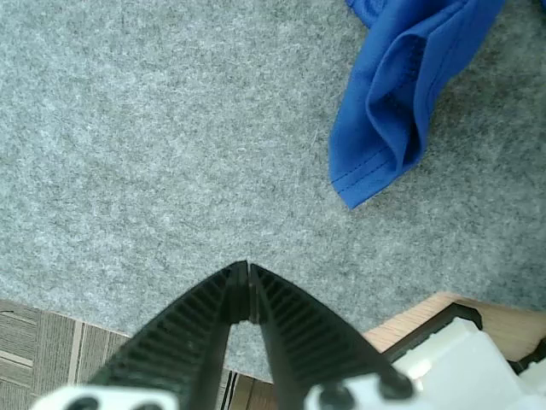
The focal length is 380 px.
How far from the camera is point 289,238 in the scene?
0.21 metres

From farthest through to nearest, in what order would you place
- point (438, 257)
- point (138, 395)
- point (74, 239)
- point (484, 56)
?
1. point (74, 239)
2. point (438, 257)
3. point (484, 56)
4. point (138, 395)

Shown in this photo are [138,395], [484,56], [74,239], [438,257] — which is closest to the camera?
[138,395]

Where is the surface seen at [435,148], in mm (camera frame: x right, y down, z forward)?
(79, -28, 186)

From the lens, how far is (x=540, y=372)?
20.4 cm

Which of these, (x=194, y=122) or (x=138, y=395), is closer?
(x=138, y=395)

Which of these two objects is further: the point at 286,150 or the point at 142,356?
the point at 286,150

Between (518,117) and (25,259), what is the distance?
28.0 cm

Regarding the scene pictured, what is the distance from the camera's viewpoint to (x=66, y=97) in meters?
0.20

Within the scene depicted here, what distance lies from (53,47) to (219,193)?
0.11 metres

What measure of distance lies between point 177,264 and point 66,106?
0.10m

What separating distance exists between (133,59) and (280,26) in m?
0.07

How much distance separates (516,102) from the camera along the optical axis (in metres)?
0.18

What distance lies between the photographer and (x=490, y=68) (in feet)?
0.57

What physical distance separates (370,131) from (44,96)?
17.0 centimetres

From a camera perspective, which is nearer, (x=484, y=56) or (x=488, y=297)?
(x=484, y=56)

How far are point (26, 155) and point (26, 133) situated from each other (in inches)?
0.49

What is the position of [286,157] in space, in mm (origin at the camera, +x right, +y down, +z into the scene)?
(8, -25, 198)

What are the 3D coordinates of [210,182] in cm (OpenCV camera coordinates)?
(-3.3, -1.3, 20.7)

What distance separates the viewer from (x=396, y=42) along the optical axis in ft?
0.46

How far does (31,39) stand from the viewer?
0.20 meters

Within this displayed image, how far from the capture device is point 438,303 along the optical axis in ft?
0.70

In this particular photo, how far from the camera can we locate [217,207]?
210 mm
